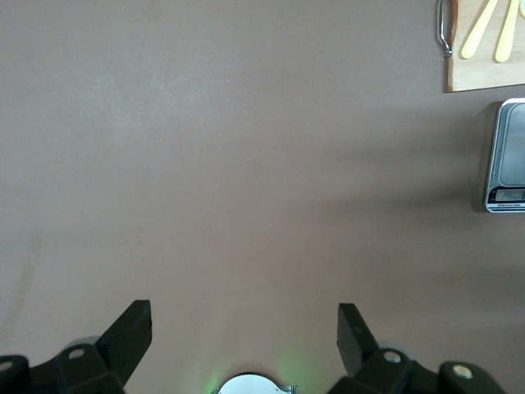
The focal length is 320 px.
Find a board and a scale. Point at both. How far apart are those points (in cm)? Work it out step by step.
Board: pixel (480, 71), depth ≈ 53.4 cm
Scale: pixel (505, 184), depth ≈ 56.0 cm
Difference across the image ≈ 20.0 cm
Depth difference = 56.0 − 53.4 = 2.6 cm
Total distance = √(difference across the image² + depth difference²) = √(20.0² + 2.6²) = 20.2 cm
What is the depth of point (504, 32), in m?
0.518
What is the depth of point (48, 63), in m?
0.552
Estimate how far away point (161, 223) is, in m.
0.622
